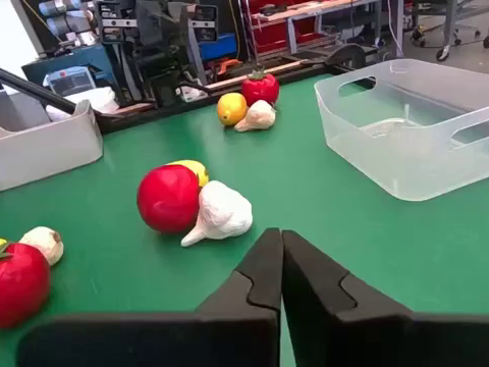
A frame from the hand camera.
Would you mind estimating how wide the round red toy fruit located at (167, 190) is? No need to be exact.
6 centimetres

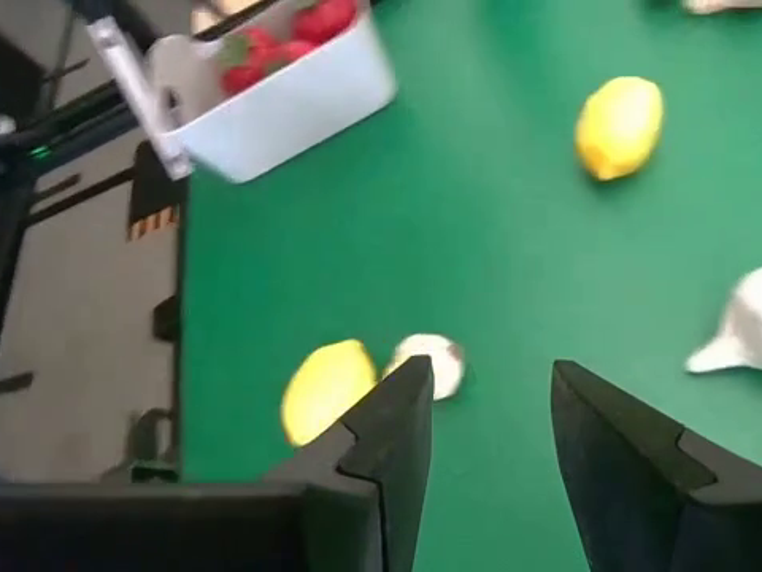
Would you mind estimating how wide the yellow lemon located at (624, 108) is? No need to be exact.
5 centimetres

